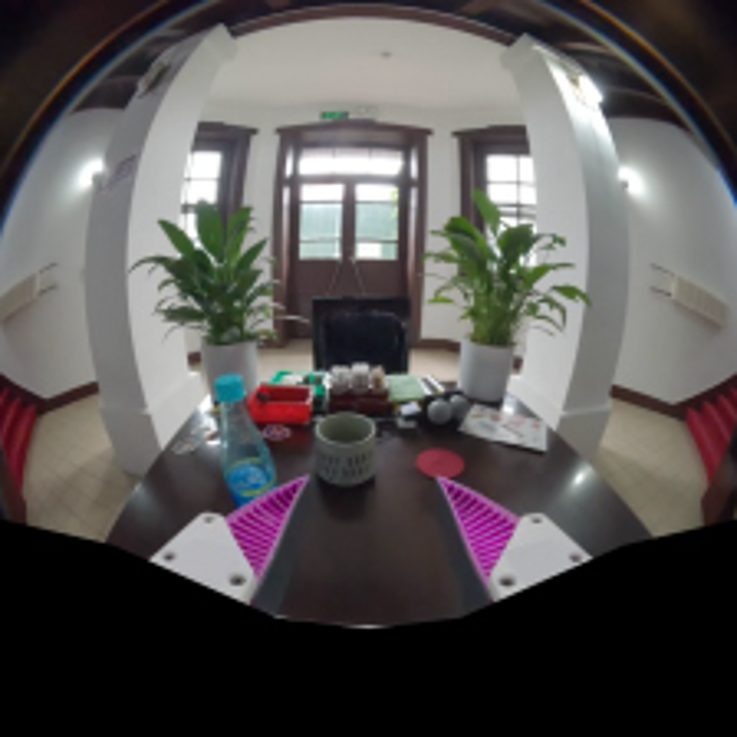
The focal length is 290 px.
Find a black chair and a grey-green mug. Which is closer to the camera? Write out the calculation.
Black chair: at (360, 333), depth ≈ 115.0 cm
Grey-green mug: at (347, 449), depth ≈ 40.7 cm
Comparison: 40.7 < 115.0
Closer to the camera: grey-green mug
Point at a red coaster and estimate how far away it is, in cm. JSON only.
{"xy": [442, 465], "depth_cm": 49.2}
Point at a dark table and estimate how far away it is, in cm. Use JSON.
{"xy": [363, 544], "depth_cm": 33.6}
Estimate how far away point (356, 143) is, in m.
2.95
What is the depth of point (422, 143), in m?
2.71
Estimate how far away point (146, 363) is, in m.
1.08
